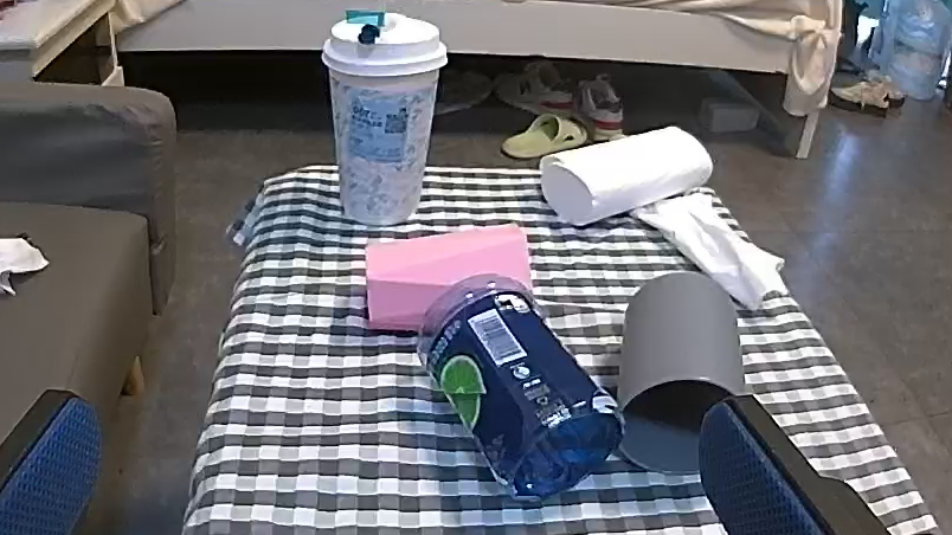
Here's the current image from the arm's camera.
If the arm must stay on the far side of the cup from the blue bottle at (x=540, y=419), which side of the cup should it be on, right or left?
Answer:
left
Would a right-to-left scan of this photo reach the cup before the paper towel roll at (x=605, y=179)?
Answer:
no
